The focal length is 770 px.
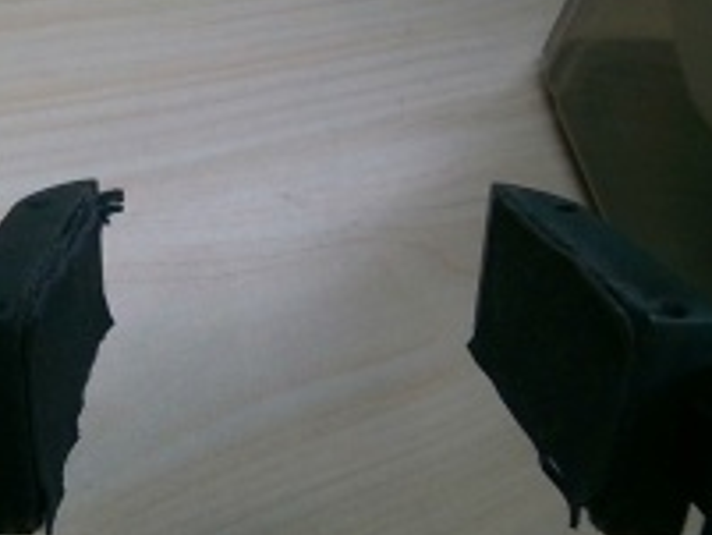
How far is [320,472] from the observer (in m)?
0.15

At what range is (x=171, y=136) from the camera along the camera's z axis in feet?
0.60

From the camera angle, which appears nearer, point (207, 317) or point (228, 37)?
point (207, 317)

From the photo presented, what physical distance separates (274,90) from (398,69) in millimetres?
37

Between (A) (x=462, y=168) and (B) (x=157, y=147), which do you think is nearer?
(B) (x=157, y=147)

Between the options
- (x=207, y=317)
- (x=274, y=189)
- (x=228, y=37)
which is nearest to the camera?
(x=207, y=317)

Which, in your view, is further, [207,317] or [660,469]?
[207,317]

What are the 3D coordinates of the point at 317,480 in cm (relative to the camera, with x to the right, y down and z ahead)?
(-0.8, 4.1, 15.3)

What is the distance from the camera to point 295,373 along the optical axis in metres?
0.16

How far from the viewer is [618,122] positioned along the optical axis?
0.19 meters

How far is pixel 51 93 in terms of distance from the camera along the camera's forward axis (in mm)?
180

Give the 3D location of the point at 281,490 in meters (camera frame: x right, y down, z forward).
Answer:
(-0.015, 0.042, 0.150)

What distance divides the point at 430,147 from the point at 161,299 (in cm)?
8.2

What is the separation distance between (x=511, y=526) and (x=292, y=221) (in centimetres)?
7.8

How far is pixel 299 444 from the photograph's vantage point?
0.15 metres

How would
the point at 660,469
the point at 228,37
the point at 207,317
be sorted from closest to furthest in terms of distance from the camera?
the point at 660,469 → the point at 207,317 → the point at 228,37

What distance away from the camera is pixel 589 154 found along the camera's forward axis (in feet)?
0.67

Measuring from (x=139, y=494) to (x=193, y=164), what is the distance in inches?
3.04

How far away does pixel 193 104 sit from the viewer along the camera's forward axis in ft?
0.62

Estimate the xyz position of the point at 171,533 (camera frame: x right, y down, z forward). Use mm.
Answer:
(-34, 49, 141)

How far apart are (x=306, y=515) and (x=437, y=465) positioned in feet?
0.10

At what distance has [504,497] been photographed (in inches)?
6.36

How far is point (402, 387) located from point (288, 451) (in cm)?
2.8
